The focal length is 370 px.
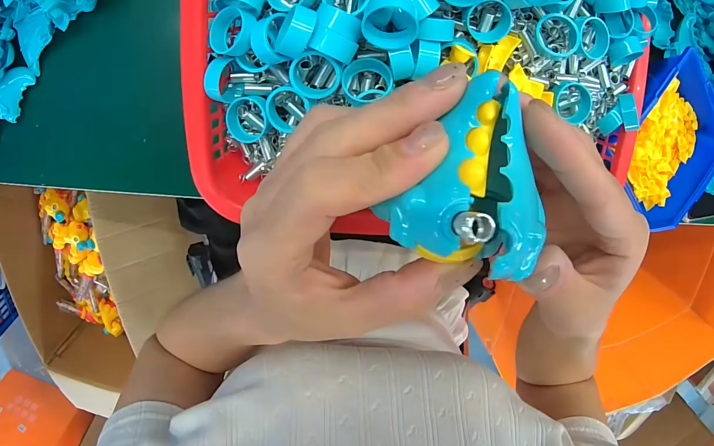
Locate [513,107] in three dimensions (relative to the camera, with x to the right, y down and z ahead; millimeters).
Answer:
(47, -34, 97)

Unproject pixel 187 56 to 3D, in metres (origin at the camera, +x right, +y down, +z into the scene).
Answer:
(-0.088, -0.084, 0.158)

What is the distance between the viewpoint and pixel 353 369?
211 mm

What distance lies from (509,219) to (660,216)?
291mm

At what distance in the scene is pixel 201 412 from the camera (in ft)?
0.558

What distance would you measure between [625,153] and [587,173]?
0.513 ft

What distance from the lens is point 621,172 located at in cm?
20.7

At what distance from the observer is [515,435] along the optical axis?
0.180 m

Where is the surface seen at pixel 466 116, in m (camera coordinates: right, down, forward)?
(0.034, -0.033, 0.106)

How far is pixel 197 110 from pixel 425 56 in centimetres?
12.1

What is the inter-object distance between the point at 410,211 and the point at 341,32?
0.097 m

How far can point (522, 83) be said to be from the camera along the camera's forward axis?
17.6 cm

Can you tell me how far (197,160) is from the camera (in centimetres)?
19.1

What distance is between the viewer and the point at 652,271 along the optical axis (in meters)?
0.816

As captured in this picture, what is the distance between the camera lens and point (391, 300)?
130 millimetres

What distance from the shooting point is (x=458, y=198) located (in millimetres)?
101
